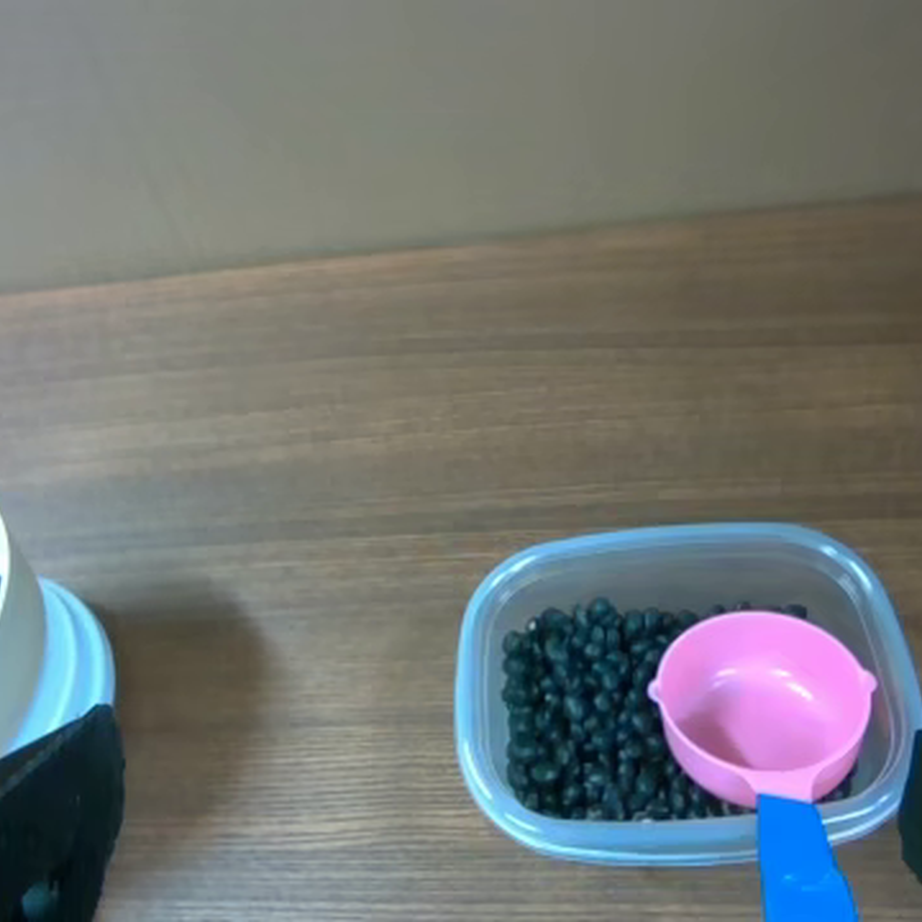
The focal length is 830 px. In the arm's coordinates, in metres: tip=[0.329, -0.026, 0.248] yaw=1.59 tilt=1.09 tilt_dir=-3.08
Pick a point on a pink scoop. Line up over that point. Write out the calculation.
Pink scoop: pixel (759, 690)
Where the gripper would land: below the picture
Offset right in the picture ≈ 0.072 m
Offset up in the picture ≈ 0.099 m
Picture right, in the arm's axes = (cos(yaw), sin(yaw)) = (cos(1.59), sin(1.59)) = (-0.019, 1.000)
Picture up, in the arm's axes = (-sin(yaw), cos(yaw)) = (-1.000, -0.019)
Move = offset right × picture right + offset up × picture up = 0.072 × (-0.019, 1.000) + 0.099 × (-1.000, -0.019) = (-0.100, 0.070) m
Goal = tip + move = (0.329, -0.026) + (-0.100, 0.070) = (0.229, 0.044) m
Distance to move = √((-0.100)² + 0.070²) = 0.122 m
Lined up already (within 0.02 m)? 0.122 ≥ 0.02, so no
